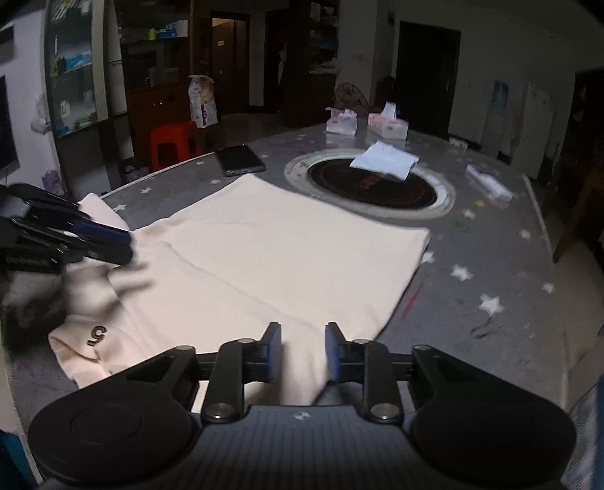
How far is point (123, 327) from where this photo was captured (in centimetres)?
19.4

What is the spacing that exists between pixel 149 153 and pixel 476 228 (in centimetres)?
216.1

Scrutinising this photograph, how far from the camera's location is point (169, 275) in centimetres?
24.5

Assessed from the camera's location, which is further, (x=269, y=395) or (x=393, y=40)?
(x=393, y=40)

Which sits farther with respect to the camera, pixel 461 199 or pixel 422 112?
pixel 422 112

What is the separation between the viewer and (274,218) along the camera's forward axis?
0.337 metres

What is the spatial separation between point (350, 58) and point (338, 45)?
30.3 centimetres

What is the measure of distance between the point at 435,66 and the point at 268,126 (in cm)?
294.5

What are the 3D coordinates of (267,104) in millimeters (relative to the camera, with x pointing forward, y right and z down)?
(4310, -585, -2711)

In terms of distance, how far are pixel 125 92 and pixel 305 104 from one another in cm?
261.6

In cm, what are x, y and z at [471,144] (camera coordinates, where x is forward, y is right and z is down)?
(372.6, 280.9, -192.9)

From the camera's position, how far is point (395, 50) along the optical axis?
3.518m

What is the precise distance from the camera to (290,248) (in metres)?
0.291

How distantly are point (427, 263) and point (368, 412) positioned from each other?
10.56 inches

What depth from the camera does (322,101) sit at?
3.649 m

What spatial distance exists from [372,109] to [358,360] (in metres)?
4.242

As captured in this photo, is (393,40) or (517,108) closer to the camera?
(517,108)

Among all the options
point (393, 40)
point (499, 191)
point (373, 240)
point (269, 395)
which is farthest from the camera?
point (393, 40)

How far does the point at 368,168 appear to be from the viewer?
52.8 centimetres

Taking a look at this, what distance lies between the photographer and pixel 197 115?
1.950m

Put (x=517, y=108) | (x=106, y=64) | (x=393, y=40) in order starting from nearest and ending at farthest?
(x=106, y=64) → (x=517, y=108) → (x=393, y=40)

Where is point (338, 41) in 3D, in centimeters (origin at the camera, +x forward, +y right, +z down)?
(326.6, 56.4, -334.1)

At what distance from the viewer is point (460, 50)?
2.965 metres
